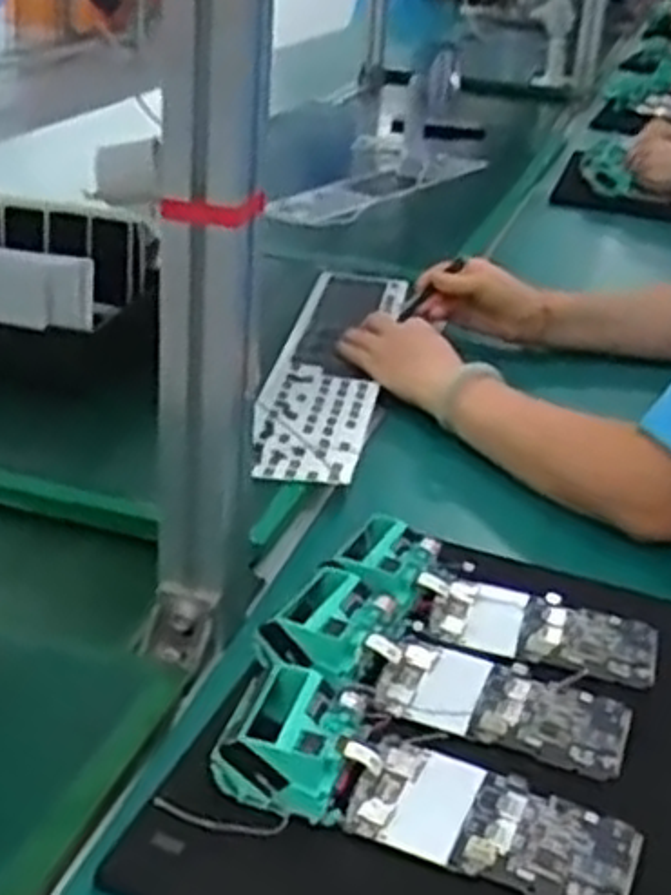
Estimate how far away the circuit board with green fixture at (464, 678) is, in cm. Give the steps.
Endpoints: (284, 608), (622, 771)
Physical size ≈ 20.4 cm
Size in the image = √((622 − 284)² + (771 − 608)²) = 375 px
Focal length ≈ 1180 px
Depth = focal length × physical size / size in the image = 1180 × 20.4 / 375 = 64.2 cm
